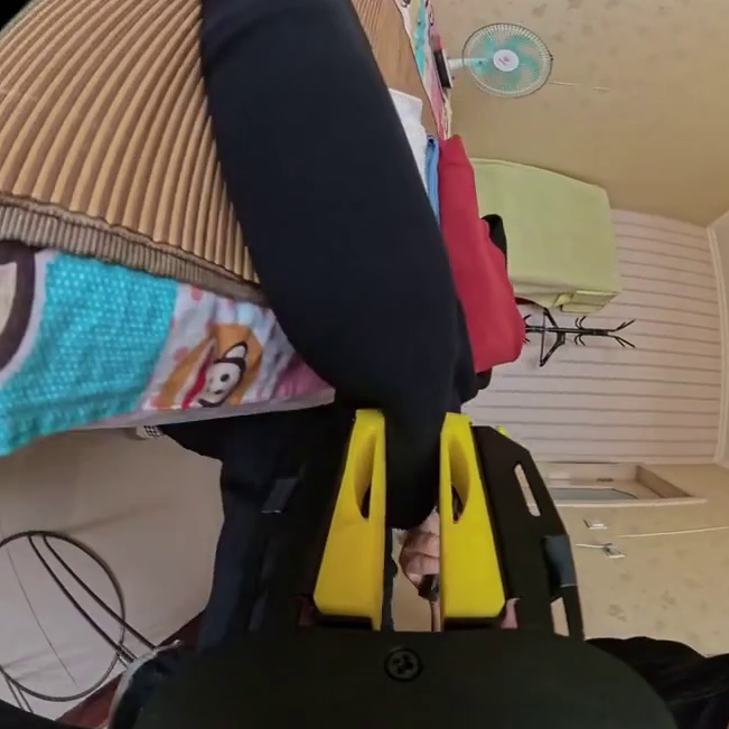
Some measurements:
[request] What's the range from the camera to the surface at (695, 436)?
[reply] roughly 2.15 m
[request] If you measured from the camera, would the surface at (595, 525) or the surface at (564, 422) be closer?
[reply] the surface at (595, 525)
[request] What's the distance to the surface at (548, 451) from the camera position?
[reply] roughly 2.80 m
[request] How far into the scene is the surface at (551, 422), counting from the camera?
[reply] roughly 2.79 m
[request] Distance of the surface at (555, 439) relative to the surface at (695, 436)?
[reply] roughly 1.80 m
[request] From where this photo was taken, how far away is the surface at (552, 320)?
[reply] roughly 2.67 m
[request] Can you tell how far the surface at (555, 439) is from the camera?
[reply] roughly 2.77 m
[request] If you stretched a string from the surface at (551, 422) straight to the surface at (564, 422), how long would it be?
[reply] roughly 0.15 m
